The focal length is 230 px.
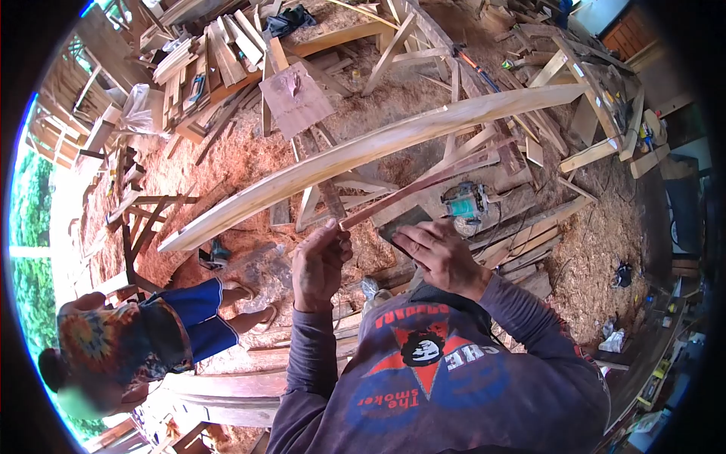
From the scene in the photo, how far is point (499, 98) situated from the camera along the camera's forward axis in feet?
1.778

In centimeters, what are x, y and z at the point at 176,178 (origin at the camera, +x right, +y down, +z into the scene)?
(-177.1, -49.8, 159.5)

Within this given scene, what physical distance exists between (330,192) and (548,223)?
177.1 centimetres

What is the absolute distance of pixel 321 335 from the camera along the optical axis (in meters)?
0.343

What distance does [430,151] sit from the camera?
152.1cm

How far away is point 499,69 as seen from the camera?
62.11 inches

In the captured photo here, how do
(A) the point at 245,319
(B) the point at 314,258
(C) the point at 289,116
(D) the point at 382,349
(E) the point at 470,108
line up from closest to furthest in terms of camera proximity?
(B) the point at 314,258 → (D) the point at 382,349 → (E) the point at 470,108 → (C) the point at 289,116 → (A) the point at 245,319

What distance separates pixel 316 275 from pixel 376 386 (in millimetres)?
185

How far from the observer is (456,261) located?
329mm

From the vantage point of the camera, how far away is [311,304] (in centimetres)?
32.7

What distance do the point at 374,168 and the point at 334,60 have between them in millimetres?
1041

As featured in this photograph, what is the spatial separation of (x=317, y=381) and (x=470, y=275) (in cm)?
31.4

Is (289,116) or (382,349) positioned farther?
(289,116)

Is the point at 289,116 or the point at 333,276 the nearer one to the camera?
the point at 333,276

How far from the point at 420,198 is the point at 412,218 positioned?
1.044m

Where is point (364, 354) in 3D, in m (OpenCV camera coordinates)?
(-0.001, 0.225, 0.384)

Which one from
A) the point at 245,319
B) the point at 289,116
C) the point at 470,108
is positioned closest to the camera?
the point at 470,108

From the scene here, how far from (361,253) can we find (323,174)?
34.53 inches

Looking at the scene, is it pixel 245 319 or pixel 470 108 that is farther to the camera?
pixel 245 319

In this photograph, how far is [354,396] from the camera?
26.4 cm

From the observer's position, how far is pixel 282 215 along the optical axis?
1.481 metres

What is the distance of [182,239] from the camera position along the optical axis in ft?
2.007

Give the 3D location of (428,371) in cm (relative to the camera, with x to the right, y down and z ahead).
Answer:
(8.7, 19.0, 26.7)
